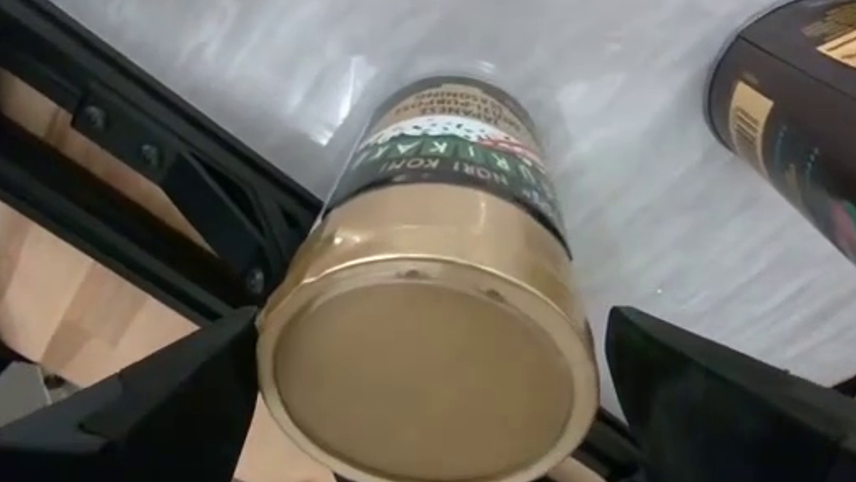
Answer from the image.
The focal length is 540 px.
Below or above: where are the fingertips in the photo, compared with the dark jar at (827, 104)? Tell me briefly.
In the photo, the fingertips are below the dark jar at (827, 104).
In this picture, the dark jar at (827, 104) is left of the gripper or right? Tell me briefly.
Right for the dark jar at (827, 104).
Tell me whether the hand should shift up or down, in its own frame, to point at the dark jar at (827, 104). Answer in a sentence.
It's up in the gripper's frame.
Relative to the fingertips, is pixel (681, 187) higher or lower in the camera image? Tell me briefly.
Pixel (681, 187) is higher in the camera image.
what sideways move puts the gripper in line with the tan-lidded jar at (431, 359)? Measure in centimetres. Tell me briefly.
Around 0.4 centimeters left.
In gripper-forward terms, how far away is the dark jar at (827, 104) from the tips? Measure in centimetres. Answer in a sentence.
It's 1.5 centimeters.
